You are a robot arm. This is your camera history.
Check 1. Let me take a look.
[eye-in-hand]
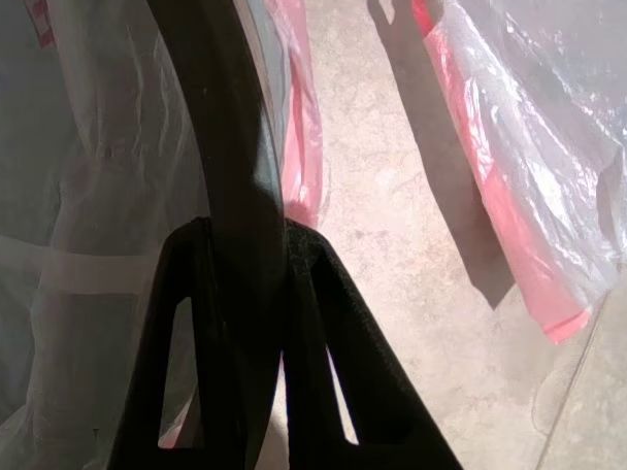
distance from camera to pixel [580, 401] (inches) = 21
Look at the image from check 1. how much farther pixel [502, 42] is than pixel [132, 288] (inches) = 11
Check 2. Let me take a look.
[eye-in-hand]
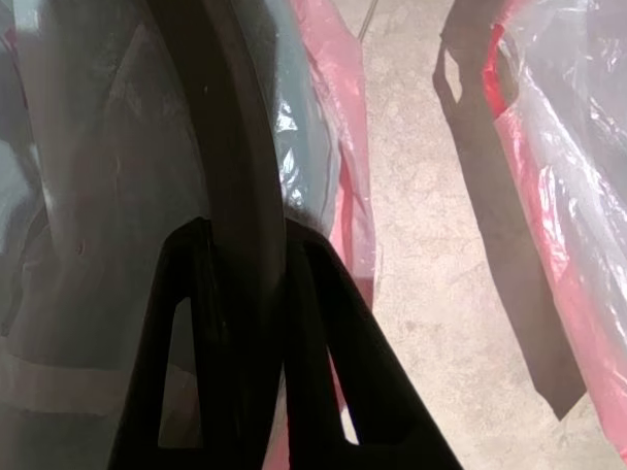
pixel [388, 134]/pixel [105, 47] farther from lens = pixel [388, 134]
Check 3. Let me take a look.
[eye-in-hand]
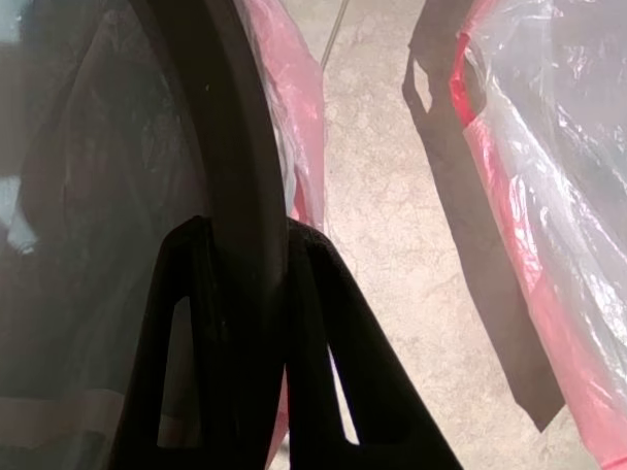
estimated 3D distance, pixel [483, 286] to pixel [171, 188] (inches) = 13
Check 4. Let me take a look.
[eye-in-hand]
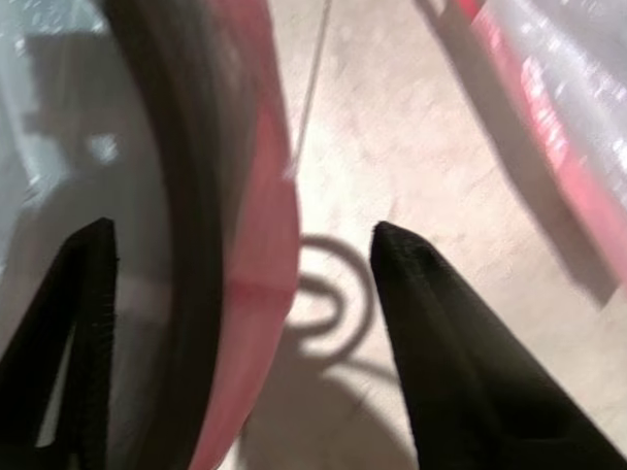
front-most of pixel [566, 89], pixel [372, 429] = pixel [566, 89]
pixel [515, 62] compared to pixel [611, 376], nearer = pixel [515, 62]
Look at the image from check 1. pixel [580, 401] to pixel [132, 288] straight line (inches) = 19
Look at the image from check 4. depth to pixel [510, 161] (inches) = 17
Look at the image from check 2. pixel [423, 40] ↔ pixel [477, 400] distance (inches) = 9
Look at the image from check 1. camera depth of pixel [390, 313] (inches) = 19
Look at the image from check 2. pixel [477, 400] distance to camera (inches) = 17
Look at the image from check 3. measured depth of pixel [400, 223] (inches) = 16
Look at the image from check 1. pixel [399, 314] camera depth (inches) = 19
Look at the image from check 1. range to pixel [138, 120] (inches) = 5
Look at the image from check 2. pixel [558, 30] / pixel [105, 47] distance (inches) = 11
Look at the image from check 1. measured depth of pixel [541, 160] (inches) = 16
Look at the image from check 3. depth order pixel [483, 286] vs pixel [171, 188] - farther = pixel [483, 286]
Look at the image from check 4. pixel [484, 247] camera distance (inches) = 18
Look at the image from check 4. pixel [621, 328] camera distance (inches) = 18
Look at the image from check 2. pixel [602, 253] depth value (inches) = 14
